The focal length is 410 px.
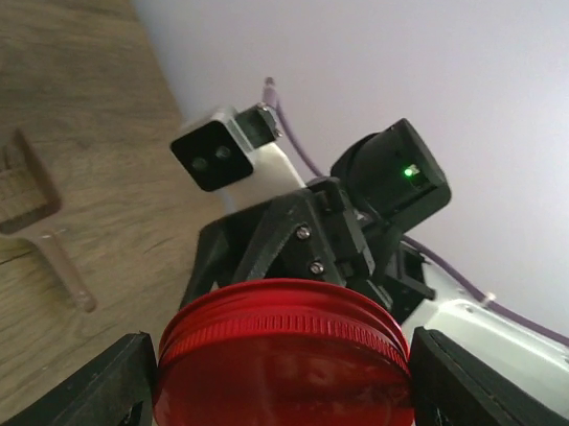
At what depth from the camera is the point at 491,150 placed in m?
0.63

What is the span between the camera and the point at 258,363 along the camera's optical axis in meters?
0.08

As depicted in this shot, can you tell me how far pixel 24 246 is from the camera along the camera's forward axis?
38.5 cm

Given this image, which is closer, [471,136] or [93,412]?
[93,412]

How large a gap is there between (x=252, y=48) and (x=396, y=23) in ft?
0.81

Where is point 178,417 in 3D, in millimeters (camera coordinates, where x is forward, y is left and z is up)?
(88, 23, -44)

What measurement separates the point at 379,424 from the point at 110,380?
0.180 feet

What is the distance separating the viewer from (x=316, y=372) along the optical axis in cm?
8.0

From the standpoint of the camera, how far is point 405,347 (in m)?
0.09

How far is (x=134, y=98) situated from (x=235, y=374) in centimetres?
61.6

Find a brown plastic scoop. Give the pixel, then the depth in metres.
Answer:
[16,187], 0.396 metres

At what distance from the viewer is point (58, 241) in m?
0.40

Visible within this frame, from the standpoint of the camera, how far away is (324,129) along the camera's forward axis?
71.0cm

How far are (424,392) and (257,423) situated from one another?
36 mm

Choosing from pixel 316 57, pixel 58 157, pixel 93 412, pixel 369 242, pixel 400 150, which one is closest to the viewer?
pixel 93 412

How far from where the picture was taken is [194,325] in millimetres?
85

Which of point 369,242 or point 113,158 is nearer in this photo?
point 369,242

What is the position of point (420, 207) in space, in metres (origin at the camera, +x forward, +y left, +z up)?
(0.297, -0.099, 0.004)
